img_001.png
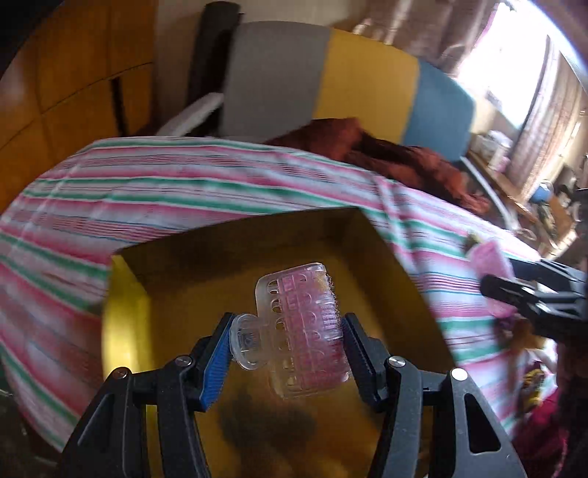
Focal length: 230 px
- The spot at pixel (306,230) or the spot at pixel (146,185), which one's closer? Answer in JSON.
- {"estimate": "spot at pixel (306,230)"}
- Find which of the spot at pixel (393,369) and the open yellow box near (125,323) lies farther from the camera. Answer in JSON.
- {"estimate": "open yellow box near (125,323)"}
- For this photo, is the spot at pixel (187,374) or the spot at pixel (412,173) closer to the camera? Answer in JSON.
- {"estimate": "spot at pixel (187,374)"}
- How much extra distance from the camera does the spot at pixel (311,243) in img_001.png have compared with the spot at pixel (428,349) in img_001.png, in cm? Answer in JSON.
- {"estimate_cm": 8.6}
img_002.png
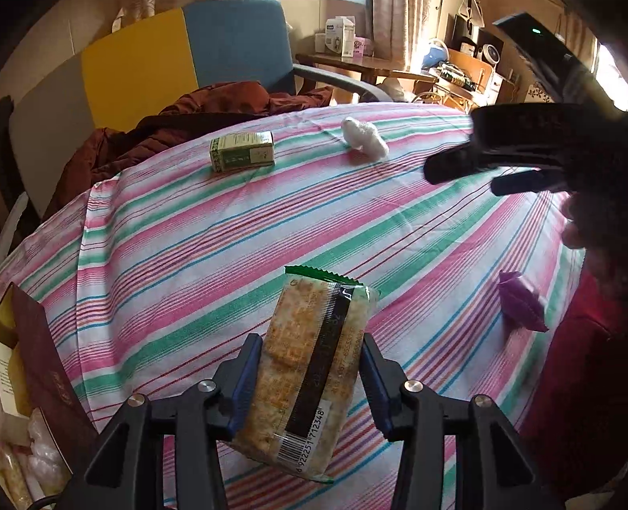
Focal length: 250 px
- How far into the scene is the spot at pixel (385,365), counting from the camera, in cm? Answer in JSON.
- {"estimate_cm": 8.8}
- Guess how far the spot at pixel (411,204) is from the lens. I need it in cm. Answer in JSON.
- {"estimate_cm": 23.9}
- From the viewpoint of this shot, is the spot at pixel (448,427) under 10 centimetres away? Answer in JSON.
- {"estimate": true}
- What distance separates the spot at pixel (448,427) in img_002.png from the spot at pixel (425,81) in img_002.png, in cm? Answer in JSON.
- {"estimate_cm": 128.8}
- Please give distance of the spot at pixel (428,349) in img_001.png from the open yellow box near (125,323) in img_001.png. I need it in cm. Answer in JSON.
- {"estimate_cm": 29.3}
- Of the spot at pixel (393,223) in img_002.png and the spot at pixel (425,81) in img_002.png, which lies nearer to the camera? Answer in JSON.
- {"estimate": "spot at pixel (393,223) in img_002.png"}
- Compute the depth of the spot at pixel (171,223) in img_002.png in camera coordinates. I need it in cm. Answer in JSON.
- {"estimate_cm": 20.5}
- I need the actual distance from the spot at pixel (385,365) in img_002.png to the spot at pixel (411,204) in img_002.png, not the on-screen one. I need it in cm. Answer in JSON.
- {"estimate_cm": 19.4}
